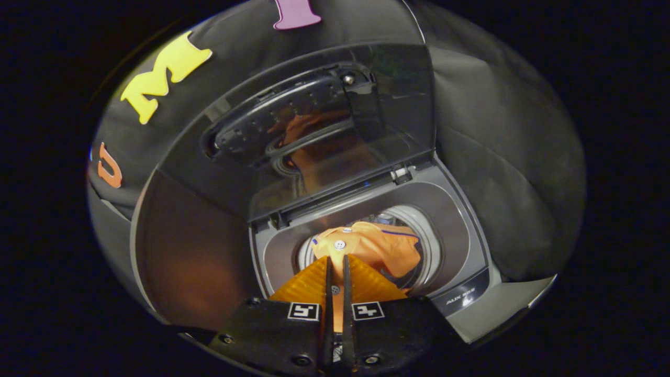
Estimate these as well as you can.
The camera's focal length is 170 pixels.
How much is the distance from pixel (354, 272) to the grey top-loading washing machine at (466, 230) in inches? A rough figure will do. 6 inches
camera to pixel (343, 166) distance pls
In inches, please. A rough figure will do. 9 inches
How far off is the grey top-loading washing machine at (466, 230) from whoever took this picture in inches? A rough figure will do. 7 inches
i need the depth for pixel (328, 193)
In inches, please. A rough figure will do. 10 inches
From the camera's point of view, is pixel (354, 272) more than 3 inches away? Yep
